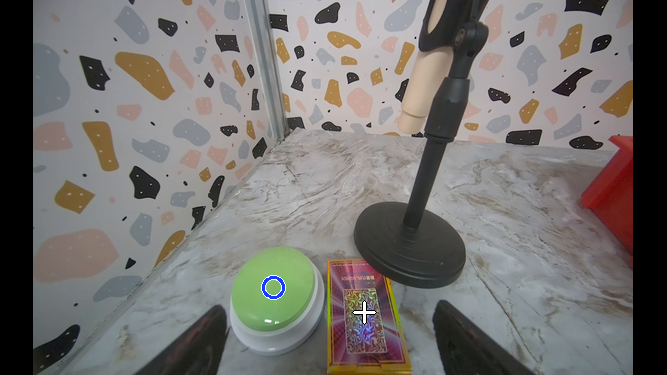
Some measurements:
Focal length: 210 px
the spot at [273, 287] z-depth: 17.7 centimeters
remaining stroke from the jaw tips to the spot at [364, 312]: 5.4 centimeters
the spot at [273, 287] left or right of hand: left
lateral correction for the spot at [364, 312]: right by 3.1 centimeters
